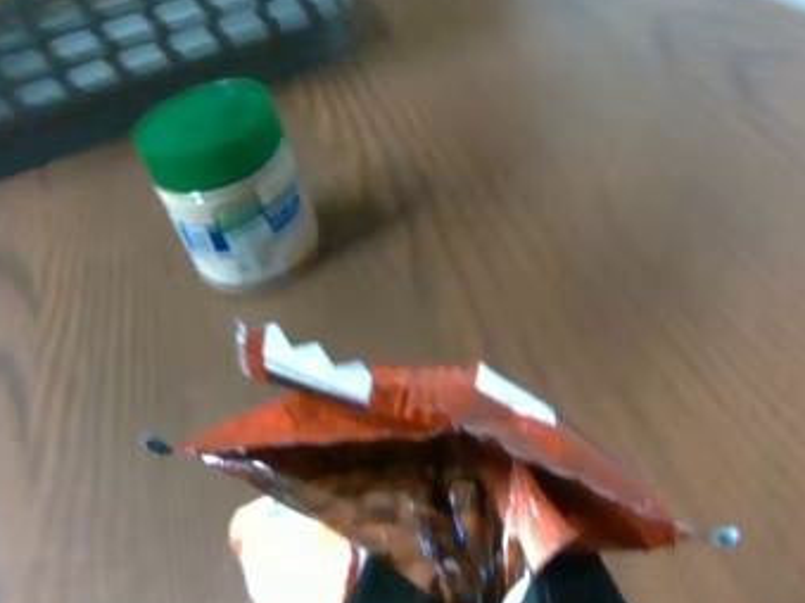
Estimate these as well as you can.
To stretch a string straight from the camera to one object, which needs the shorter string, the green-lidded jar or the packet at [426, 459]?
The packet
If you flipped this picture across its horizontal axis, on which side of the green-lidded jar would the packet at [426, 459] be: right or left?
Right
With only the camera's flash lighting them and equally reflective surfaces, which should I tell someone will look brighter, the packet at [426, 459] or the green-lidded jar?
The packet
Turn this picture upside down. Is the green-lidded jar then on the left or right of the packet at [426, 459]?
Right
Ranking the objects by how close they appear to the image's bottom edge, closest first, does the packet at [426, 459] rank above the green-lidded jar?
Yes
